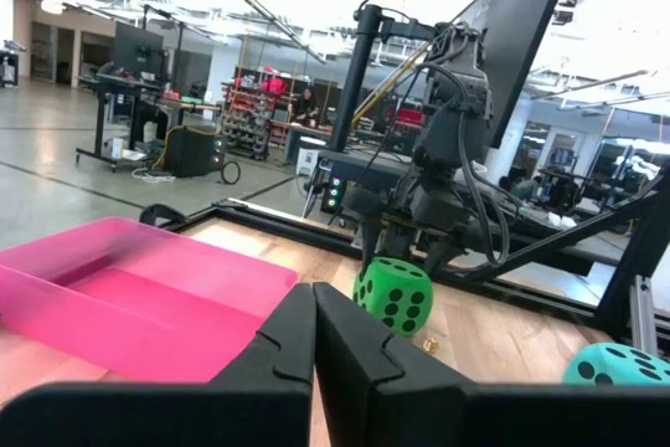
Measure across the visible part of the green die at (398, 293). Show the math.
True size ≈ 9.0 cm
Edges: (367, 269), (428, 316)
Size in pixels = √((428 - 367)² + (316 - 269)²) = 77 px
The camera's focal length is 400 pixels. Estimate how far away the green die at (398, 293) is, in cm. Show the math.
Distance from the camera = focal length × true size / size in pixels = 400 × 9.0 / 77 = 46.8 cm
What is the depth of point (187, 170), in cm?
444.9
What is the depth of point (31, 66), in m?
5.309
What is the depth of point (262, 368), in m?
0.062
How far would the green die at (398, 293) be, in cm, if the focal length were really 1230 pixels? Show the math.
Distance from the camera = focal length × true size / size in pixels = 1230 × 9.0 / 77 = 143.8 cm
